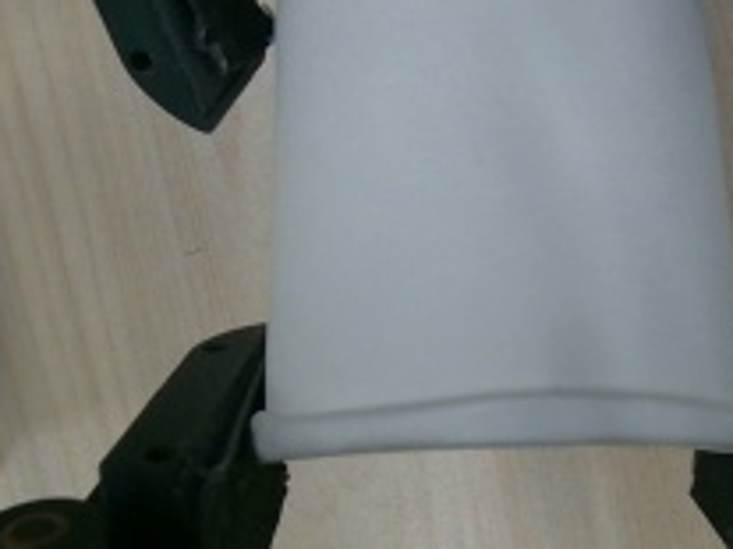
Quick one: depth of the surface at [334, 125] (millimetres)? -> 64mm
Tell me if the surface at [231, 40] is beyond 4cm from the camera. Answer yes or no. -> yes
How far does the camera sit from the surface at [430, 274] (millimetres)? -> 56mm
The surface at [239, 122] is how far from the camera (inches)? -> 7.1in
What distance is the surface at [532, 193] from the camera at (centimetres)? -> 5.6cm
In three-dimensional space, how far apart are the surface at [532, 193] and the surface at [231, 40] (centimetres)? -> 6.1cm
